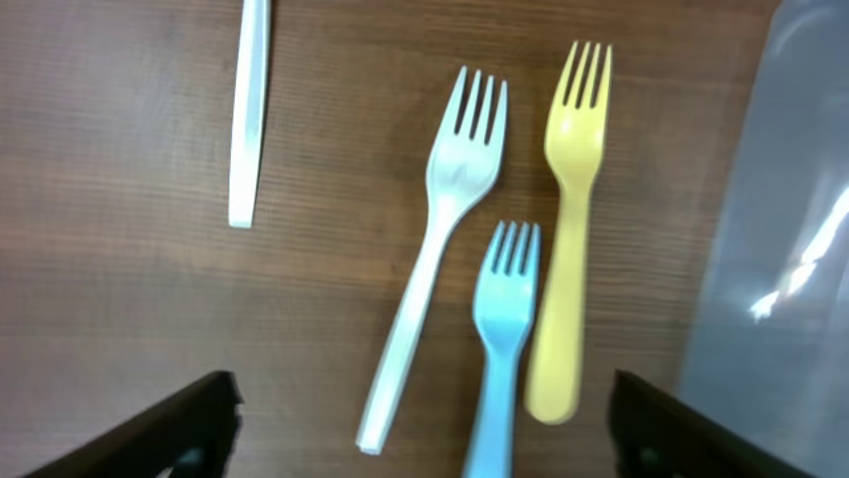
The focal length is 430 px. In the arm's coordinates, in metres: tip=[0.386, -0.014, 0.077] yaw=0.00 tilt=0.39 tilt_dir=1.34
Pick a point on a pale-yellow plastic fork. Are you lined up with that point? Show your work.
Pale-yellow plastic fork: at (579, 113)
Spot straight below the gripper: (403, 302)
Error right in the image ≈ 0.072 m
Error up in the image ≈ 0.080 m
Image right, in the arm's axes = (cos(yaw), sin(yaw)) = (cos(0.00), sin(0.00)) = (1.000, 0.000)
Image up, in the arm's axes = (-sin(yaw), cos(yaw)) = (0.000, 1.000)
Move = error right × image right + error up × image up = 0.072 × (1.000, 0.000) + 0.080 × (0.000, 1.000) = (0.072, 0.080) m
Target = tip + move = (0.386, -0.014) + (0.072, 0.080) = (0.458, 0.066) m
Distance to move = √(0.072² + 0.080²) = 0.108 m
Lined up (within 0.02 m)? 0.108 ≥ 0.02, so no
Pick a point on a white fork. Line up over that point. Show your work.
White fork: at (464, 163)
Spot straight below the gripper: (403, 302)
Error right in the image ≈ 0.023 m
Error up in the image ≈ 0.057 m
Image right, in the arm's axes = (cos(yaw), sin(yaw)) = (cos(0.00), sin(0.00)) = (1.000, 0.000)
Image up, in the arm's axes = (-sin(yaw), cos(yaw)) = (0.000, 1.000)
Move = error right × image right + error up × image up = 0.023 × (1.000, 0.000) + 0.057 × (0.000, 1.000) = (0.023, 0.057) m
Target = tip + move = (0.386, -0.014) + (0.023, 0.057) = (0.409, 0.043) m
Distance to move = √(0.023² + 0.057²) = 0.061 m
Lined up before moving (within 0.02 m)? 0.061 ≥ 0.02, so no
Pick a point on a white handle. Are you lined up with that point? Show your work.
White handle: at (390, 377)
Spot straight below the gripper: (403, 302)
Error right in the image ≈ -0.005 m
Error up in the image ≈ -0.034 m
Image right, in the arm's axes = (cos(yaw), sin(yaw)) = (cos(0.00), sin(0.00)) = (1.000, 0.000)
Image up, in the arm's axes = (-sin(yaw), cos(yaw)) = (0.000, 1.000)
Move = error right × image right + error up × image up = -0.005 × (1.000, 0.000) + (-0.034) × (0.000, 1.000) = (-0.005, -0.034) m
Target = tip + move = (0.386, -0.014) + (-0.005, -0.034) = (0.381, -0.048) m
Distance to move = √((-0.005)² + (-0.034)²) = 0.034 m
Lined up (within 0.02 m)? 0.034 ≥ 0.02, so no
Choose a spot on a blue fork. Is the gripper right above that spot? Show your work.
Blue fork: at (506, 291)
Spot straight below the gripper: (403, 302)
Error right in the image ≈ 0.044 m
Error up in the image ≈ 0.005 m
Image right, in the arm's axes = (cos(yaw), sin(yaw)) = (cos(0.00), sin(0.00)) = (1.000, 0.000)
Image up, in the arm's axes = (-sin(yaw), cos(yaw)) = (0.000, 1.000)
Move = error right × image right + error up × image up = 0.044 × (1.000, 0.000) + 0.005 × (0.000, 1.000) = (0.044, 0.005) m
Target = tip + move = (0.386, -0.014) + (0.044, 0.005) = (0.430, -0.009) m
Distance to move = √(0.044² + 0.005²) = 0.044 m
Lined up (within 0.02 m)? 0.044 ≥ 0.02, so no
